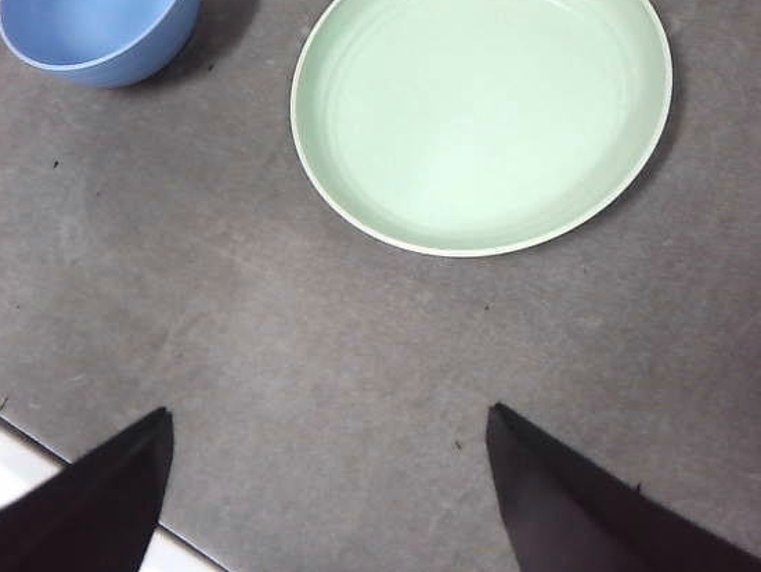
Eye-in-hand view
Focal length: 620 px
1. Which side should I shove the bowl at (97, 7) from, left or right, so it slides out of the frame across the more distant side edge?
Left
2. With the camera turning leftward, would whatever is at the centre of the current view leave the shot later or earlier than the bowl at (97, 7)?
Earlier
